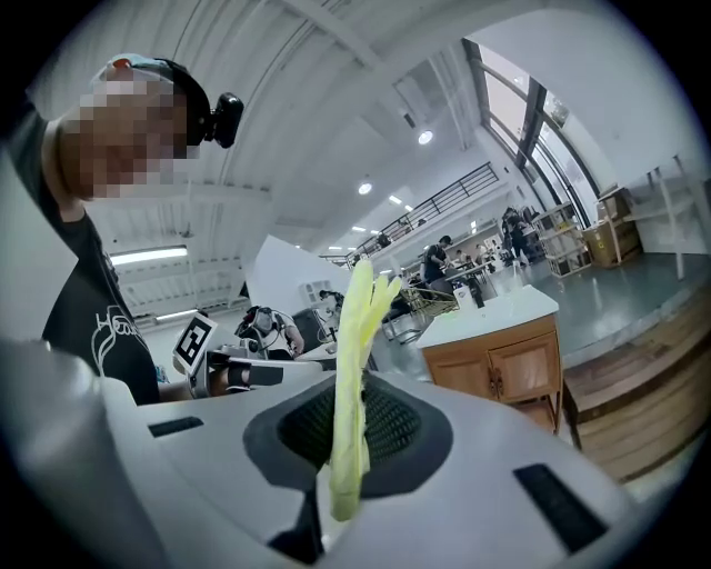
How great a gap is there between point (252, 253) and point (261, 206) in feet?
3.804

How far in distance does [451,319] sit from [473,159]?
677.3 centimetres

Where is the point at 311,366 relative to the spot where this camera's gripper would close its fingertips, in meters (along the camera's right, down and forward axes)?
(-0.038, 0.028, 0.054)

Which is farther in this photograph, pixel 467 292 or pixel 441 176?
pixel 441 176

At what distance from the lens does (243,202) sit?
5.802 ft

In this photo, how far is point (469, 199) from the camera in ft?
15.522

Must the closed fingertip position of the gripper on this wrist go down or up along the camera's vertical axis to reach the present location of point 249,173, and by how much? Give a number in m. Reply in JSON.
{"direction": "up", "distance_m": 1.378}

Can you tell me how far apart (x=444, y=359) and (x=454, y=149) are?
7.055 metres

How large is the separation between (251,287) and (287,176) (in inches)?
88.76

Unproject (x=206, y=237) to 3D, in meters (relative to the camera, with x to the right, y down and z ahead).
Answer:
(-2.391, -0.802, 2.101)

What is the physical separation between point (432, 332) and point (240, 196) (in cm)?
240.0

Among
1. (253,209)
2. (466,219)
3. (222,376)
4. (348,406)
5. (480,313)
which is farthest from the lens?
(466,219)

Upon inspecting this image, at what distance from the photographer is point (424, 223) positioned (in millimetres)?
5798

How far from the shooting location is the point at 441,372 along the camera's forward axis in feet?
2.259

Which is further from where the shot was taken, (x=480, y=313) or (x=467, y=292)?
(x=467, y=292)

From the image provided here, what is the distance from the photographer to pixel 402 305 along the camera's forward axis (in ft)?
7.925

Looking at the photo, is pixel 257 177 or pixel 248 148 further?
pixel 257 177

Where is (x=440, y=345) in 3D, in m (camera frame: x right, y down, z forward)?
(0.375, 0.255, 0.674)

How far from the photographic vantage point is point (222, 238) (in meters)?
2.339

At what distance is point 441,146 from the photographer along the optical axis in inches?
167.59

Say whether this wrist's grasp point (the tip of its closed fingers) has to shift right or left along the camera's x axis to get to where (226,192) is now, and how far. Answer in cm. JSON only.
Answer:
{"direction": "left", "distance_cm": 150.7}

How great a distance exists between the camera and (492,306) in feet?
2.370

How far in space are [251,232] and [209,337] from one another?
2.973m

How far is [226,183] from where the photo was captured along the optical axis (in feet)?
4.903

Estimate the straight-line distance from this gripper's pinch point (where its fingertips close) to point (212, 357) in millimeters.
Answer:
143

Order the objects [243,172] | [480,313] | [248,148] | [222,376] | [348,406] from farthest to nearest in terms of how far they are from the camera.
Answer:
[243,172] > [248,148] > [480,313] > [222,376] > [348,406]

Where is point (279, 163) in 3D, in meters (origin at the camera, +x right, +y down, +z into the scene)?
(-0.889, -1.443, 1.601)
